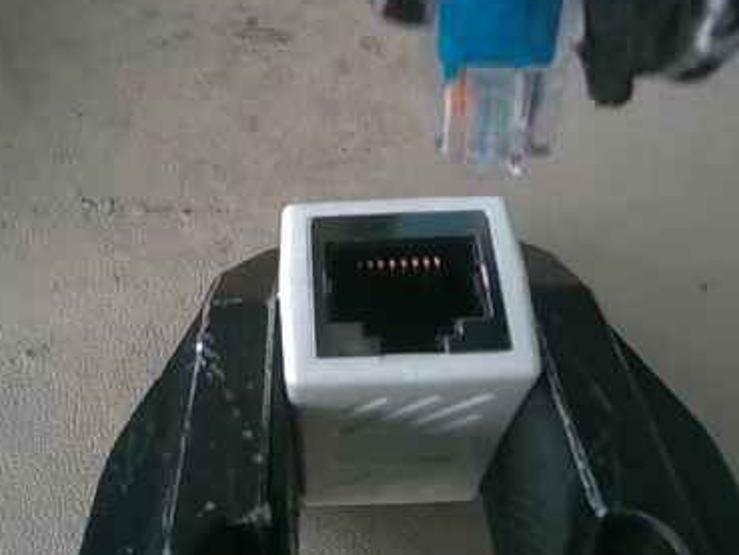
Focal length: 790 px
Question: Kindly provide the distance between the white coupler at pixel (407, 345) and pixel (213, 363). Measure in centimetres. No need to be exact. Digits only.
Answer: 2

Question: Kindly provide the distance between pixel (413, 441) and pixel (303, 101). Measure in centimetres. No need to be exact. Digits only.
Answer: 6

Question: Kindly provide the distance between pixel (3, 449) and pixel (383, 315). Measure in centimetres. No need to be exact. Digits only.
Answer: 5

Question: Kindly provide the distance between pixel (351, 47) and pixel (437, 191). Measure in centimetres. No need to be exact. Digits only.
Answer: 3

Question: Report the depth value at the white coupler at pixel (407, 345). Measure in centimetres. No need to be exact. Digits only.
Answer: 7

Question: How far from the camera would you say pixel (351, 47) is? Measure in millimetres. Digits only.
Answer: 124

